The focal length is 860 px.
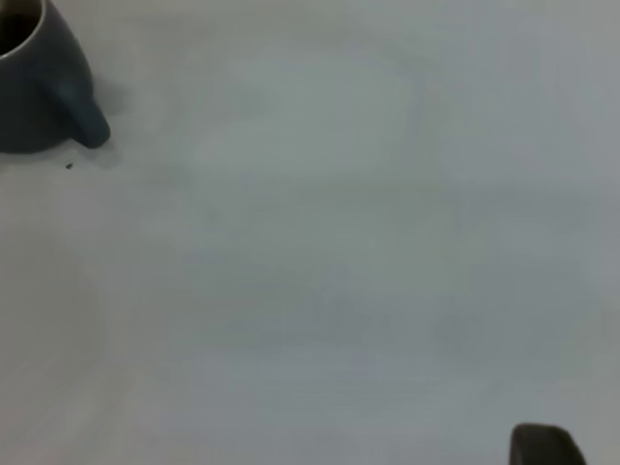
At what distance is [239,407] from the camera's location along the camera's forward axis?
0.499 metres

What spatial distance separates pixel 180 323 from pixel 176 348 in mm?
16

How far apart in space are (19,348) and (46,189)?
4.42 inches

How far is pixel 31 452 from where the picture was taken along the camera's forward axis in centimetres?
49.4

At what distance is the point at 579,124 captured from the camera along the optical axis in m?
0.583

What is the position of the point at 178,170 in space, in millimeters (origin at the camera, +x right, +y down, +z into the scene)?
(-88, -41, 582)

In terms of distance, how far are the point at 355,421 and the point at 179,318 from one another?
12.5 centimetres

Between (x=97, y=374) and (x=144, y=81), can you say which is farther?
(x=144, y=81)

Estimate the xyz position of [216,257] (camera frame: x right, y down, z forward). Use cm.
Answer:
(-5.9, 1.6, 54.8)

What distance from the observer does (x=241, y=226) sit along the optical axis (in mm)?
558

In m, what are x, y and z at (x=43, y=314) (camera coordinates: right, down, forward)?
(-0.163, 0.050, 0.536)

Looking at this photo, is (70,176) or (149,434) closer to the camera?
(149,434)

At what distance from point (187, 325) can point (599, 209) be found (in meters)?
0.270

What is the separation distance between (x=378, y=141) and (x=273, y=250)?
0.108 metres

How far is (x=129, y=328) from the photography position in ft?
1.730

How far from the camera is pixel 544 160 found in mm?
569

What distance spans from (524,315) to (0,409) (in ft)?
1.022

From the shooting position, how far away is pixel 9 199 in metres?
0.578

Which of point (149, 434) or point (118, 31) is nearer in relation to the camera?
point (149, 434)

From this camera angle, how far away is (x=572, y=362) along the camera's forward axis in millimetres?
499

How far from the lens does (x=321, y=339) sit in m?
0.516
